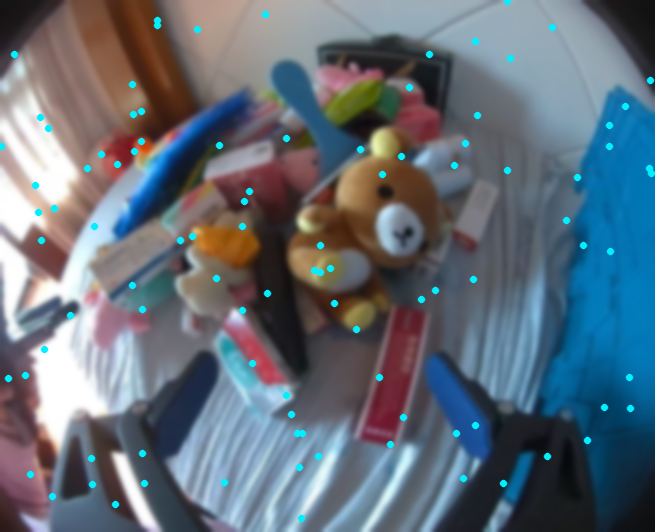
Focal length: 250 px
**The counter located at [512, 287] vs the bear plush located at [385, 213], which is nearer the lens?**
the bear plush

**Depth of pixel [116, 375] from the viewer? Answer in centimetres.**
~27.2 cm

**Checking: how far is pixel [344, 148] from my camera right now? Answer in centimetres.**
~28.7 cm

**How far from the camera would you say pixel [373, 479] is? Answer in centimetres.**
~19.2 cm

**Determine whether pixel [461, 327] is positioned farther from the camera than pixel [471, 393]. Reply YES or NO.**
YES

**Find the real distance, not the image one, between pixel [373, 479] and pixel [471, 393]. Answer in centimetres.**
~20.2 cm

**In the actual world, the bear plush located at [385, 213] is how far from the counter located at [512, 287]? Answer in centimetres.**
~20.3 cm

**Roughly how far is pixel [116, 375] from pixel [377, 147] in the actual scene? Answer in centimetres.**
~46.6 cm

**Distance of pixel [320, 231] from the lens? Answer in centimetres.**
~22.7 cm

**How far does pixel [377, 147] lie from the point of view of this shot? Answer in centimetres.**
~21.4 cm

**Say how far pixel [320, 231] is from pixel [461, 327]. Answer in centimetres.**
~18.6 cm

